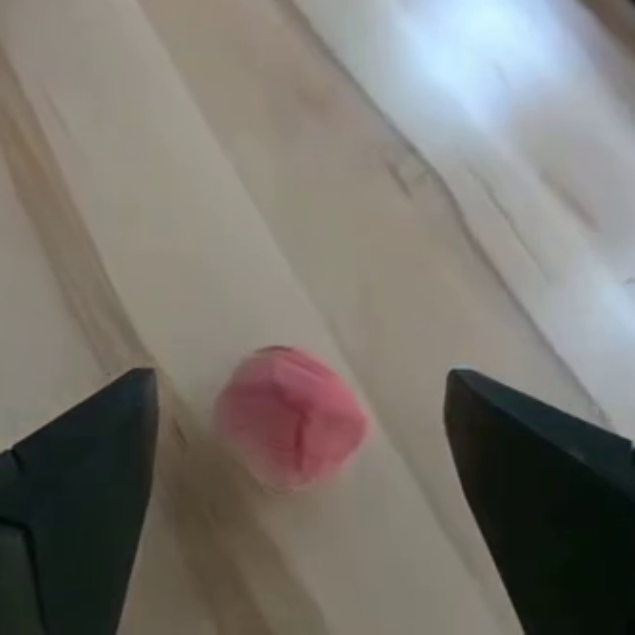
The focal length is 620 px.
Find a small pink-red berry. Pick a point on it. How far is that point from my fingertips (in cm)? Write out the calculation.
Where the fingertips would meet: at (320, 395), depth ≈ 10.9 cm
Small pink-red berry: at (292, 418), depth ≈ 12.0 cm
Forward = object depth - fingertip depth = 12.0 - 10.9 = 1.1 cm
Right of the fingertips ≈ -0.4 cm
Down from the fingertips ≈ 0.6 cm
Distance = √(forward² + right² + down²) = √(1.1² + (-0.4)² + 0.6²) = 1.3 cm
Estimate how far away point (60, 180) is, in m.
0.163
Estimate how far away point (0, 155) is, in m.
0.164
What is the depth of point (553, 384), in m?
0.159
